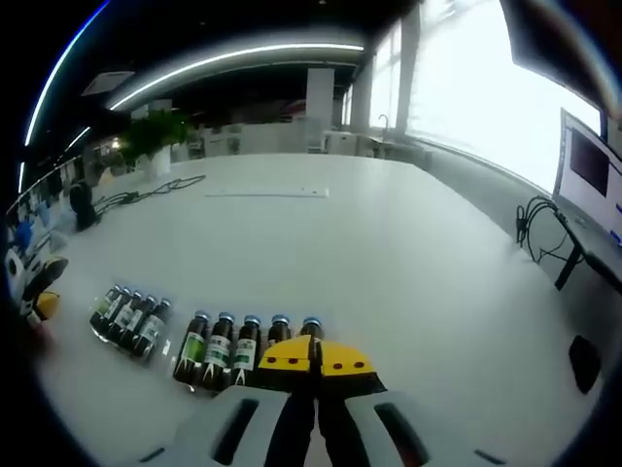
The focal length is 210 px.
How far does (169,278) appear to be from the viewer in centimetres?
20.3

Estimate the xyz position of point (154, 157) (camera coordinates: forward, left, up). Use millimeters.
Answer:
(596, 707, 345)

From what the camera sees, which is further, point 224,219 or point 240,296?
point 224,219

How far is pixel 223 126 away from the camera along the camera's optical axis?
3961 millimetres

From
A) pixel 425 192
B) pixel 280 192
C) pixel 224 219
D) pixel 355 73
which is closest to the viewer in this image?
pixel 224 219

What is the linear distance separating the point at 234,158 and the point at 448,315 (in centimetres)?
100.9

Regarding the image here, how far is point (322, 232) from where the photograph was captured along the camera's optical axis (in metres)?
0.32

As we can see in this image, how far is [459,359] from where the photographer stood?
13.4 cm

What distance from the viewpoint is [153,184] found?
0.56 meters

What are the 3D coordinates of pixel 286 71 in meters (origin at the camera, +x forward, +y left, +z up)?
(3.656, 0.858, 4.011)

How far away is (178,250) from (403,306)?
310 mm

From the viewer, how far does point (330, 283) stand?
222 mm

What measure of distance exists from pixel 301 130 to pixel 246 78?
4253 mm

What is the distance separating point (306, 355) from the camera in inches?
3.31

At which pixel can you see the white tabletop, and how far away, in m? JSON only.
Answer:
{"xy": [388, 252], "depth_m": 0.277}

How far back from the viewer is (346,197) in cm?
44.6

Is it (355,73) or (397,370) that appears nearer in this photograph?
(397,370)

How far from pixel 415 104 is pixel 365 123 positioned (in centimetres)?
214.3
